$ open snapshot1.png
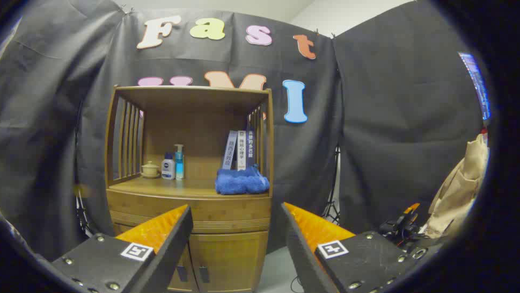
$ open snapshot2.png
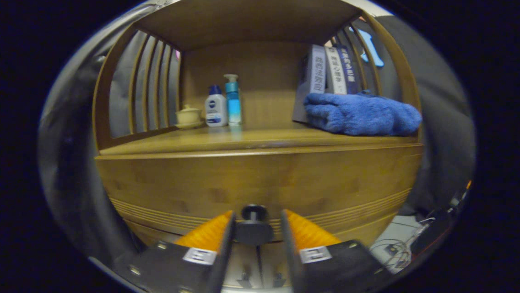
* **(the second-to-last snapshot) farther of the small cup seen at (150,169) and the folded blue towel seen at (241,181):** the small cup
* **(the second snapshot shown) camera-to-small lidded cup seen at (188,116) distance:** 44 cm
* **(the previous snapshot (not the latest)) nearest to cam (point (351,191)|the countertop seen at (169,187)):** the countertop seen at (169,187)
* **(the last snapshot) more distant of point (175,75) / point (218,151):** point (175,75)
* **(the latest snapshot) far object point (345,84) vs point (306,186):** point (345,84)
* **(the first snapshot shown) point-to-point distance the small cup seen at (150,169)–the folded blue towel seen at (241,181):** 49 cm
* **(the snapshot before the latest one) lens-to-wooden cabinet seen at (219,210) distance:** 52 cm
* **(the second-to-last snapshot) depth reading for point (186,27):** 83 cm
